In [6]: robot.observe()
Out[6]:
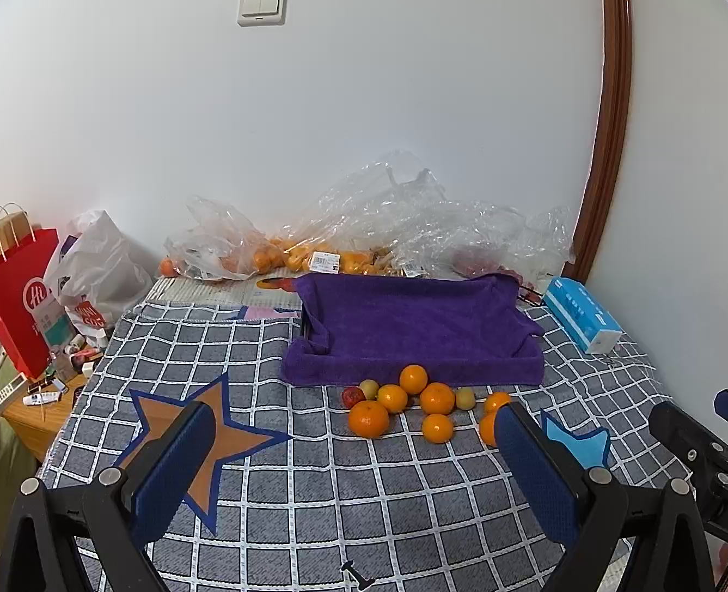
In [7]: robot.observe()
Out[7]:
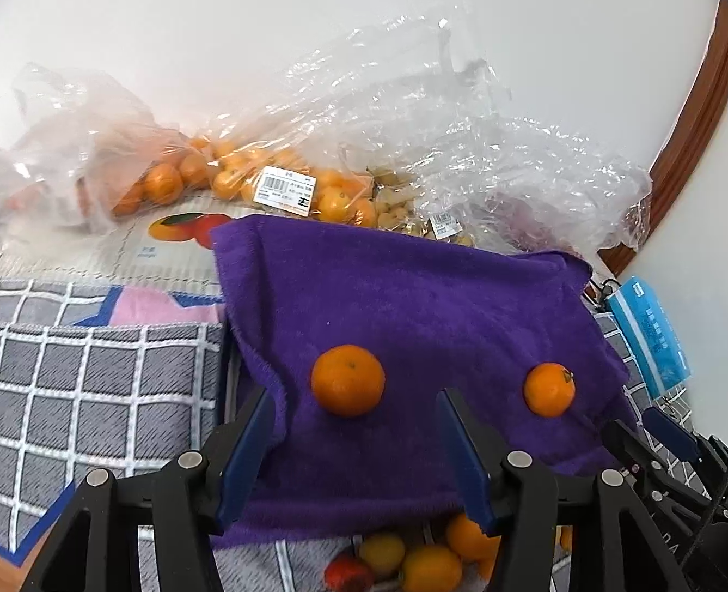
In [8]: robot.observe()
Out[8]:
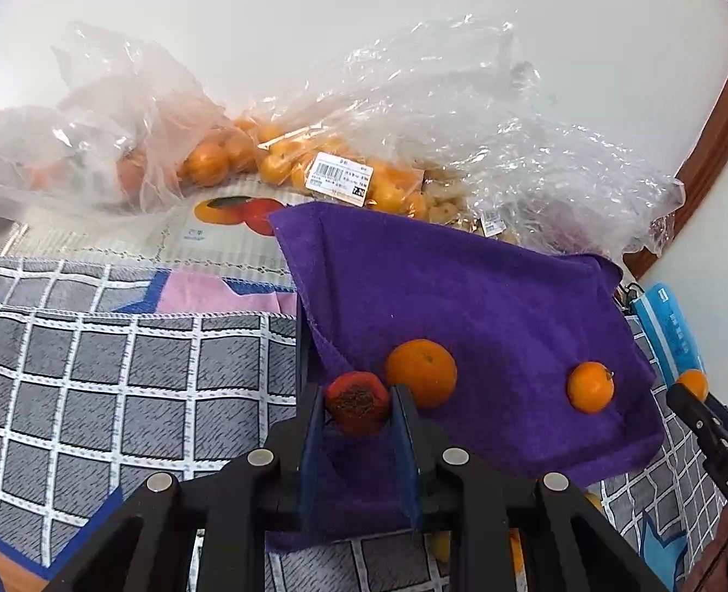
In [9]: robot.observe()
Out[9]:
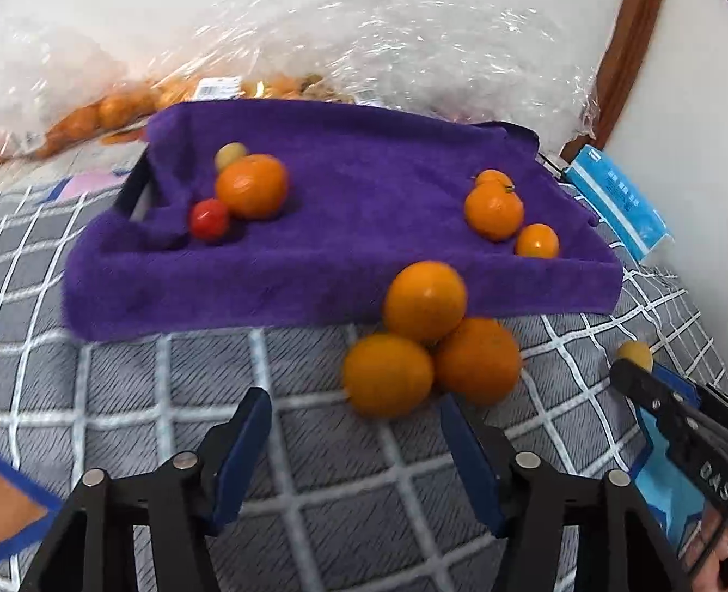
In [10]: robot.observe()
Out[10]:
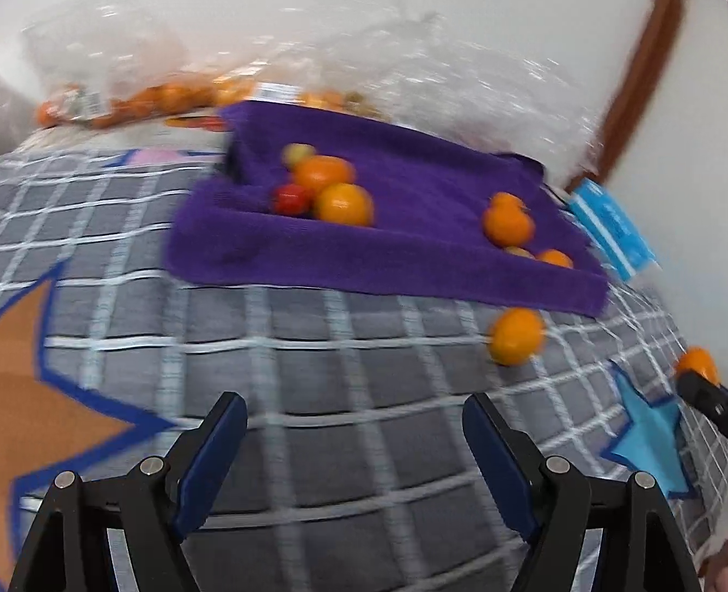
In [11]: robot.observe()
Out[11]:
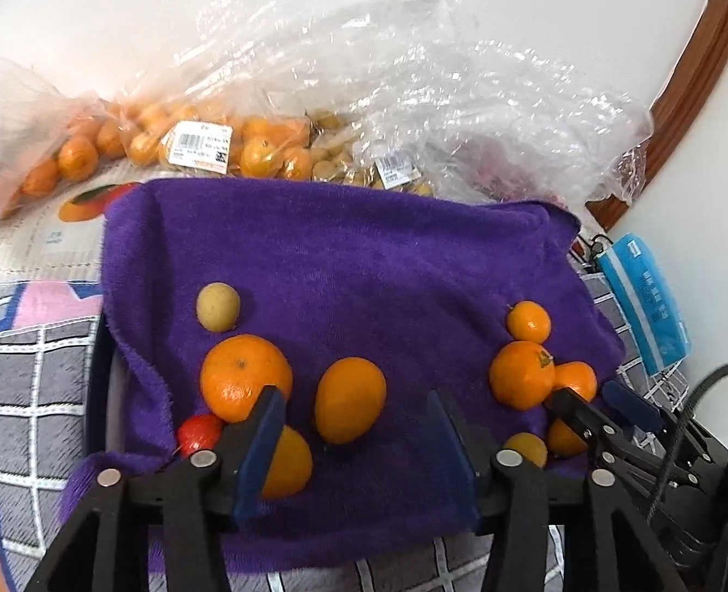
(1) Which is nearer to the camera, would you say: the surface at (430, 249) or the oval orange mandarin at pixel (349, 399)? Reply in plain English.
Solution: For the surface at (430, 249) versus the oval orange mandarin at pixel (349, 399), closer to the camera is the oval orange mandarin at pixel (349, 399).
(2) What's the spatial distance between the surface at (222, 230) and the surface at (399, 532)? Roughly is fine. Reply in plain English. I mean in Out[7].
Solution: The estimated distance from the surface at (399, 532) to the surface at (222, 230) is 0.23 metres.
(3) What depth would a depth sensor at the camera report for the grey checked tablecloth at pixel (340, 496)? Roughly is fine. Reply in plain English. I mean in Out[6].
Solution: Looking through the camera, the grey checked tablecloth at pixel (340, 496) is about 0.26 metres away.
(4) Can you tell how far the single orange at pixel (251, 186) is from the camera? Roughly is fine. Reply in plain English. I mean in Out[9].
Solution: The distance from the camera to the single orange at pixel (251, 186) is 0.16 metres.
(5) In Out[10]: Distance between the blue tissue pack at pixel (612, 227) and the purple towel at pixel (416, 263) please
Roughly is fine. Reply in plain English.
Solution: The vector from the blue tissue pack at pixel (612, 227) to the purple towel at pixel (416, 263) has a length of 0.36 metres.
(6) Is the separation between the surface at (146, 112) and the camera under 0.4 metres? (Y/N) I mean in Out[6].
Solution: N.
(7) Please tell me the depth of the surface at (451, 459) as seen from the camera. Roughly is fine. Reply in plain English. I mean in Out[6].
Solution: From the lens, the surface at (451, 459) is about 0.31 metres away.
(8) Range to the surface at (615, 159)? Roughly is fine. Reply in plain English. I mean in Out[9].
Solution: The camera sees the surface at (615, 159) at a depth of 0.48 metres.
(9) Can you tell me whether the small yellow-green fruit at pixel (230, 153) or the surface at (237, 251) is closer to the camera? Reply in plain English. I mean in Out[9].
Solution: The small yellow-green fruit at pixel (230, 153) and the surface at (237, 251) differ in depth, and the closer of them is the surface at (237, 251).
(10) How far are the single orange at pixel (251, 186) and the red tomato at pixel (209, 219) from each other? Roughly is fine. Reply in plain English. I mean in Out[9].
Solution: The vector from the single orange at pixel (251, 186) to the red tomato at pixel (209, 219) has a length of 0.03 metres.
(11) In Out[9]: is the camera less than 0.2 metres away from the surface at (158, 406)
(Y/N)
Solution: Y.
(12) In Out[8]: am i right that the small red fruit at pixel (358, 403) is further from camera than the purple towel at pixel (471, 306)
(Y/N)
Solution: N.
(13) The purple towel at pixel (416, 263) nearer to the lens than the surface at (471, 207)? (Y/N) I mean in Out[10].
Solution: Y.
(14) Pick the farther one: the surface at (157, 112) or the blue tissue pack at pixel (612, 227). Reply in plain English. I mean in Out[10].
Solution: For the surface at (157, 112) versus the blue tissue pack at pixel (612, 227), the deeper object is the blue tissue pack at pixel (612, 227).
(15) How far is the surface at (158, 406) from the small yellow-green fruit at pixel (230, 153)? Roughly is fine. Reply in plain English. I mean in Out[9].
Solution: The distance from the surface at (158, 406) to the small yellow-green fruit at pixel (230, 153) is 0.16 metres.
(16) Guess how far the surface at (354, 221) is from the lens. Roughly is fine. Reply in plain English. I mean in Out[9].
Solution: From where the picture was taken, the surface at (354, 221) is about 0.20 metres away.
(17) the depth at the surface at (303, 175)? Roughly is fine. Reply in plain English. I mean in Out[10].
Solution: Seen from the camera, the surface at (303, 175) lies at a depth of 0.21 metres.
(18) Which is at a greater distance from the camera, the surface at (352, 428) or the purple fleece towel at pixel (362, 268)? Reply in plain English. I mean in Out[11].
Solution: Checking the surface at (352, 428) against the purple fleece towel at pixel (362, 268), the farther from the camera turns out to be the purple fleece towel at pixel (362, 268).
